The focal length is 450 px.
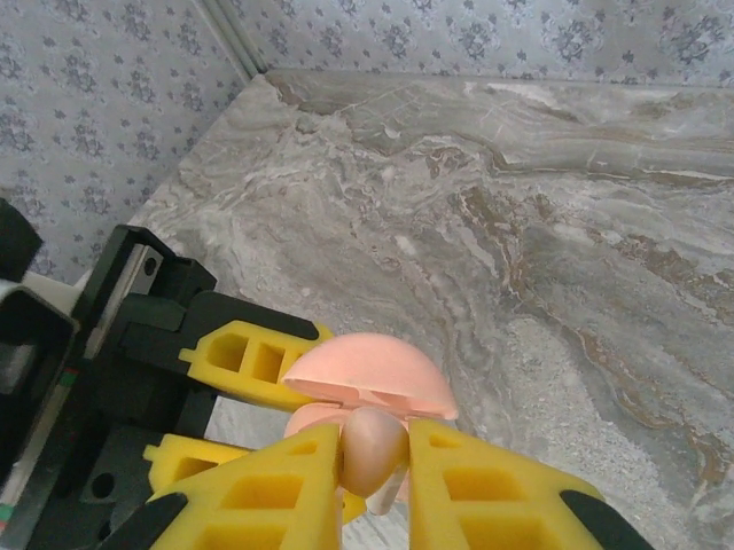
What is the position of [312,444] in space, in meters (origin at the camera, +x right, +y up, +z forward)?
(-0.010, -0.031, 0.082)

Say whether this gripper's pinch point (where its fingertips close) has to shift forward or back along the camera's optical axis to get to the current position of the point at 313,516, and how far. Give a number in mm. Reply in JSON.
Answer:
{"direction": "back", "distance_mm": 35}

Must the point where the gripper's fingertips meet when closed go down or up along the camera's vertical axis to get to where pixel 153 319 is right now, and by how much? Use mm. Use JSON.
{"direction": "up", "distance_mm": 23}

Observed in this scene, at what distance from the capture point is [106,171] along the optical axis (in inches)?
25.74

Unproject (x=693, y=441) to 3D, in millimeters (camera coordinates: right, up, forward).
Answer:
(211, -109, 289)

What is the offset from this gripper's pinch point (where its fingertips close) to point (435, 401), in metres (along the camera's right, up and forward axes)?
(0.014, 0.006, 0.010)

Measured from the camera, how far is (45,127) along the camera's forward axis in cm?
58.0

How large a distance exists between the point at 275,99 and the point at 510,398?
0.57m

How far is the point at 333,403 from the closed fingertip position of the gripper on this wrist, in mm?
19

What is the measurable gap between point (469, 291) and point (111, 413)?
1.053 ft

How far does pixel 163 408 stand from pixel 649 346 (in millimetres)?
330

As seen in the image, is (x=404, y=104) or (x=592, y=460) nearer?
(x=592, y=460)

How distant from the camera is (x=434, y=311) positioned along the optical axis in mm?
405

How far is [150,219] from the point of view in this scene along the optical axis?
633mm

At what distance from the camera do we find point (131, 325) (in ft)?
0.43

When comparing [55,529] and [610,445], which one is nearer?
[55,529]

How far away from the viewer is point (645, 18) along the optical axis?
15.91 inches

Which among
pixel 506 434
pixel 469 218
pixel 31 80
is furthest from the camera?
pixel 31 80

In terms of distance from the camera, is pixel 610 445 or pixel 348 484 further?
pixel 610 445

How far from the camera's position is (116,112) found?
64.3 cm

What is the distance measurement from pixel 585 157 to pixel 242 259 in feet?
1.26

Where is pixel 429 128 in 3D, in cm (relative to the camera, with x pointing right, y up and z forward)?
(7.2, 17.5, 53.8)

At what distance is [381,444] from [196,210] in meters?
0.59

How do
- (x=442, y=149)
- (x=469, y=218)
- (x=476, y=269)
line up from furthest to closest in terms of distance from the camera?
(x=442, y=149) > (x=469, y=218) > (x=476, y=269)

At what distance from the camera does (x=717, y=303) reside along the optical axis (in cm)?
32.8

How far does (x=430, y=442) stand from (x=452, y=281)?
0.34m

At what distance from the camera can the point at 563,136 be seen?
46.2 centimetres
